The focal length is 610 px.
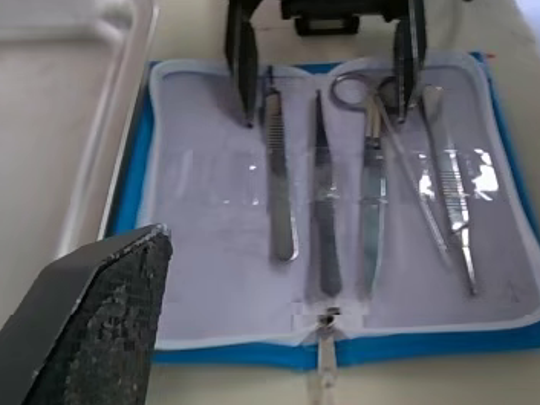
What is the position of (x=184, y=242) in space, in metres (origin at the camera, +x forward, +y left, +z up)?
(0.268, 0.037, -0.017)

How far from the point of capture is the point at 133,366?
0.085 metres

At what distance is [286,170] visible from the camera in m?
0.283

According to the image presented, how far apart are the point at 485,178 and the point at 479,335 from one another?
7.6 cm

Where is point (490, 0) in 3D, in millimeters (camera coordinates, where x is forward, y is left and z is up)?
(348, -133, 122)

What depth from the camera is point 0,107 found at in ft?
1.151

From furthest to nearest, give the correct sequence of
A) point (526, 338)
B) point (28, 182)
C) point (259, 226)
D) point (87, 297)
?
point (28, 182), point (259, 226), point (526, 338), point (87, 297)

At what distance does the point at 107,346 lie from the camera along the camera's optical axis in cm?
7.7

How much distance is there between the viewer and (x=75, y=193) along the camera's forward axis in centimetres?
30.2

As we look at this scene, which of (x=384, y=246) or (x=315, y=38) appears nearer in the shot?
(x=384, y=246)

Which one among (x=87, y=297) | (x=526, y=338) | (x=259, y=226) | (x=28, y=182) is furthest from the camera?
(x=28, y=182)

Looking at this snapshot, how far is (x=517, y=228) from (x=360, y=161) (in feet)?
0.252

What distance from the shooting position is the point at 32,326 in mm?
69

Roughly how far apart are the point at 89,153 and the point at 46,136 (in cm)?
3.3

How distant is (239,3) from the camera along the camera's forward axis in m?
0.306

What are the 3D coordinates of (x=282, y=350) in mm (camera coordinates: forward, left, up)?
(233, -5, -57)

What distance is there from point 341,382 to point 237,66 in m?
0.156

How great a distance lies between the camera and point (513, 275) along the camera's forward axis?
0.235m

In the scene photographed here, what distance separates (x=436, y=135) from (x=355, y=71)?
61 mm

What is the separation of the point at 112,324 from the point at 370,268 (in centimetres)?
17.9

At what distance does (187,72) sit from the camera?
1.067 ft

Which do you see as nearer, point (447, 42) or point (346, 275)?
point (346, 275)

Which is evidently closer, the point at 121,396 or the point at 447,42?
the point at 121,396
